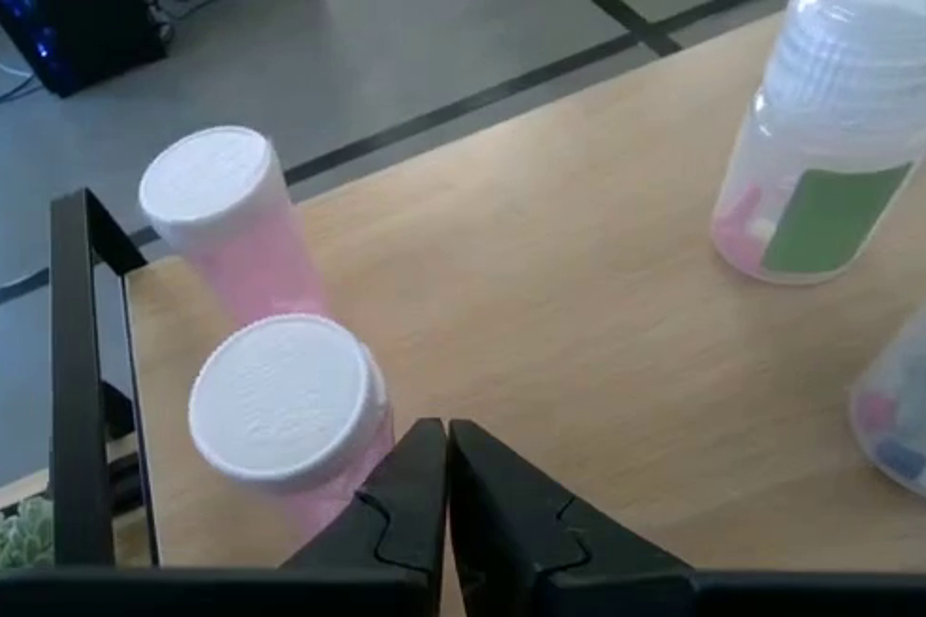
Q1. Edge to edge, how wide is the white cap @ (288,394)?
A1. About 0.026 m

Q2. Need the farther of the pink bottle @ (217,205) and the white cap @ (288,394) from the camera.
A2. The pink bottle

